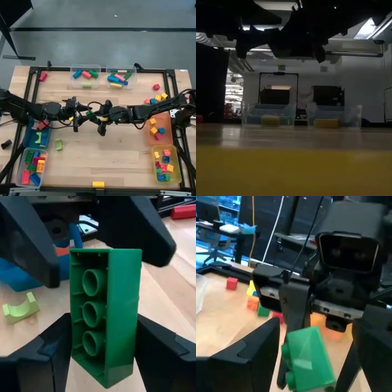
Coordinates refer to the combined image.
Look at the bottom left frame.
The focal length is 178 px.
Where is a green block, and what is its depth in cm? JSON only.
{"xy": [105, 313], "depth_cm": 8.2}
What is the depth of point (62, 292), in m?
0.367
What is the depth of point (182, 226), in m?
0.445
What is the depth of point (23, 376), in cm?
4.1
